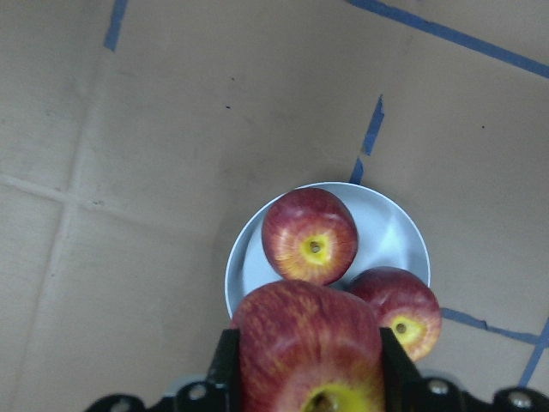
(1) farther from camera: point (340, 100) or point (302, 352)?
A) point (340, 100)
B) point (302, 352)
Solution: A) point (340, 100)
(2) Report the point-to-point distance between point (193, 15) and point (302, 352).
A) 0.294 m
B) 0.565 m
C) 0.154 m
Solution: A) 0.294 m
(3) Give me the depth of point (16, 160).
A) 0.342 m
B) 0.168 m
Solution: A) 0.342 m
(4) For this image, is point (229, 165) less than 0.46 m away from the camera?
A) No
B) Yes
Solution: B) Yes
(5) depth from camera for point (193, 15)
A) 0.623 m
B) 0.328 m
Solution: B) 0.328 m
